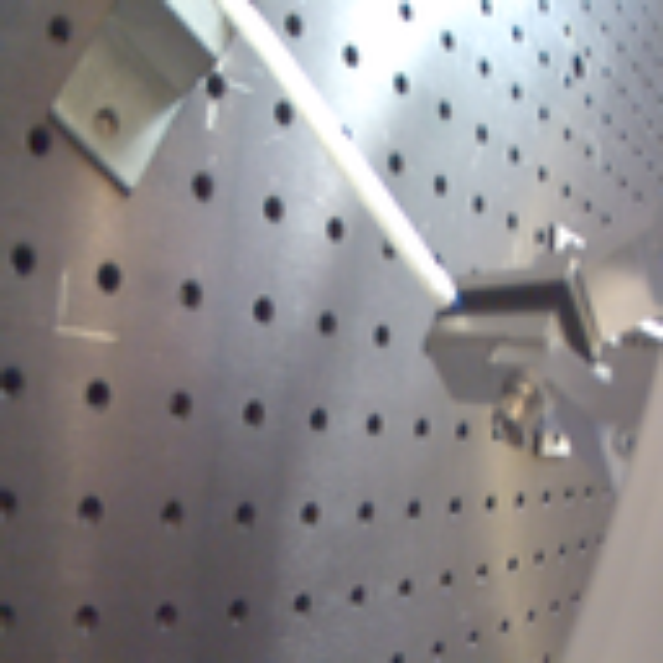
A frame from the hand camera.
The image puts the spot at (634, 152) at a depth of 33.5 cm.
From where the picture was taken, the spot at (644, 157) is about 34.5 cm away.
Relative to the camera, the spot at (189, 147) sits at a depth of 15.4 cm.
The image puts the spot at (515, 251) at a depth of 24.7 cm.
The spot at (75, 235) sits 13.5 cm from the camera.
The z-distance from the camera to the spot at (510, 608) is 25.7 cm.
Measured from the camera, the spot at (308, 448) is 18.2 cm away.
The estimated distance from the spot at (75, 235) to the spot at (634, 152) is 35.1 cm.
